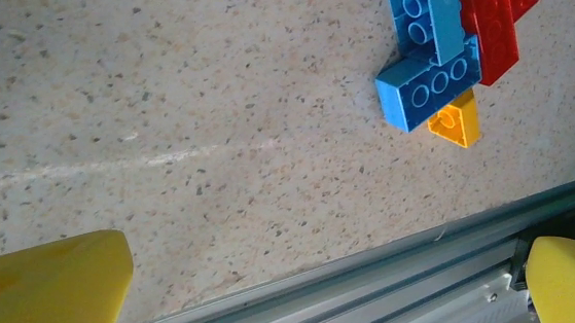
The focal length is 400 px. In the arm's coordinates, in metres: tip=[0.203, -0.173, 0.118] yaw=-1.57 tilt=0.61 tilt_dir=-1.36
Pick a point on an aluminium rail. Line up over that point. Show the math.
Aluminium rail: at (404, 274)
Where the gripper would land: (189, 115)
Gap right in the picture ~ 0.148 m
Gap up in the picture ~ -0.167 m
Picture right, in the arm's axes = (cos(yaw), sin(yaw)) = (cos(-1.57), sin(-1.57)) = (0.001, -1.000)
Picture up, in the arm's axes = (-sin(yaw), cos(yaw)) = (1.000, 0.001)
Move = gap right * picture right + gap up * picture up = 0.148 * (0.001, -1.000) + (-0.167) * (1.000, 0.001) = (-0.167, -0.148) m
New position = tip + move = (0.203, -0.173) + (-0.167, -0.148) = (0.036, -0.321) m
Distance to move = sqrt((-0.167)**2 + (-0.148)**2) = 0.223 m
Lined up to begin with (within 0.02 m)? 0.223 >= 0.02, so no
